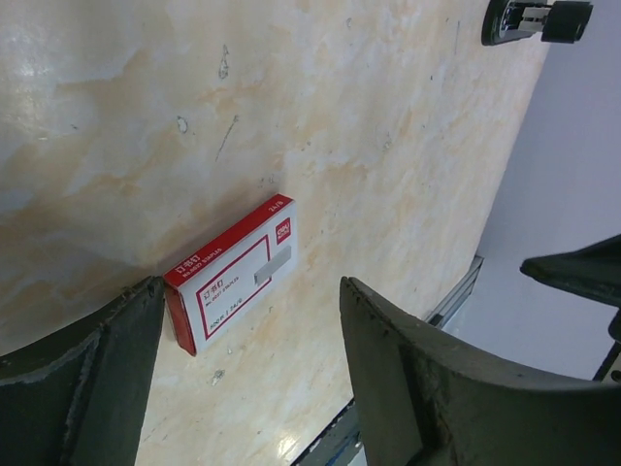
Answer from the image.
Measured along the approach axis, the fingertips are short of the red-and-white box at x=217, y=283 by 0.007 metres.
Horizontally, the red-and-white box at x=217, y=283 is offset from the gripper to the left.
